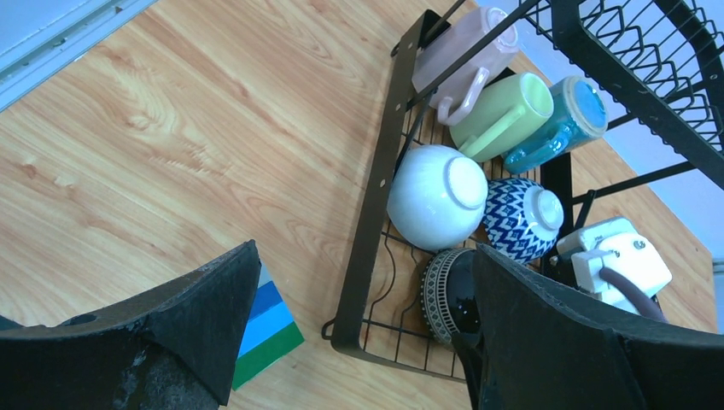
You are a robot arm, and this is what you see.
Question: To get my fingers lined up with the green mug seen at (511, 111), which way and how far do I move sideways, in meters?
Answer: Laterally, the green mug seen at (511, 111) lies away from the gripper tips by 0.155 meters to the right.

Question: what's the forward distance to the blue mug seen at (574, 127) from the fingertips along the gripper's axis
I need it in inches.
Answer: The axial distance from the jaws to the blue mug seen at (574, 127) is 10.2 inches.

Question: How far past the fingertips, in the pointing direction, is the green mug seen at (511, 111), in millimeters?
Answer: The along-axis distance from the fingertips to the green mug seen at (511, 111) works out to 251 millimeters.

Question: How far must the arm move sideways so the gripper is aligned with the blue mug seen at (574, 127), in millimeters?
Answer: Lining my fingers up with the blue mug seen at (574, 127) takes a sideways move of 238 millimeters to the right.

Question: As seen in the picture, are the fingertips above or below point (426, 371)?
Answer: In the picture, the fingertips are above point (426, 371).

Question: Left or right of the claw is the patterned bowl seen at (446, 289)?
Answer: The side of the gripper that the patterned bowl seen at (446, 289) is on is the right.

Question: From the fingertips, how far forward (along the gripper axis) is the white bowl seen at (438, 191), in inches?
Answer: Ignoring sideways offset, the white bowl seen at (438, 191) is ahead of the fingertips along the approach axis by 6.2 inches.

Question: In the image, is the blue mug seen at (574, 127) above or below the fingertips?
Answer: The blue mug seen at (574, 127) appears above the fingertips in the image.

